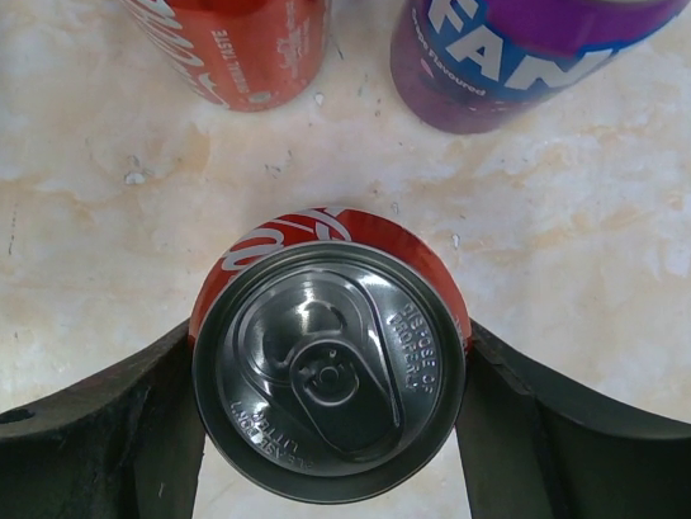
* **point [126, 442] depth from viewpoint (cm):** 8.7
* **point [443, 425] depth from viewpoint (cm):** 9.8
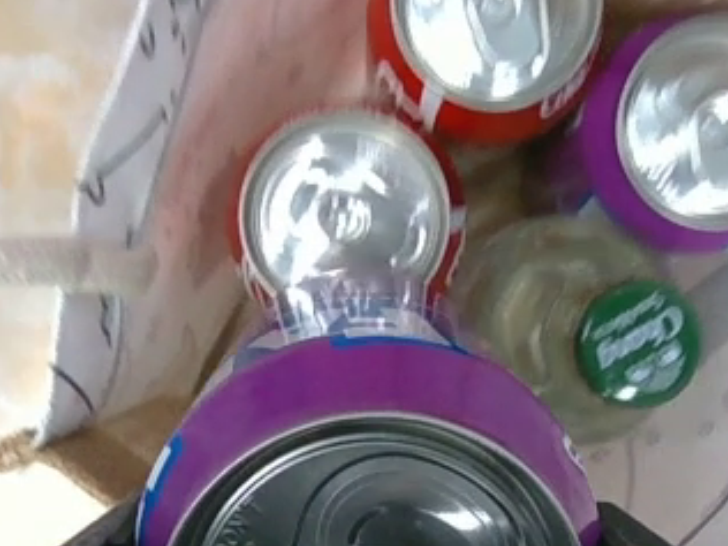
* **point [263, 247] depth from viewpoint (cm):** 23.6
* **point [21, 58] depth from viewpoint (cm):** 35.1
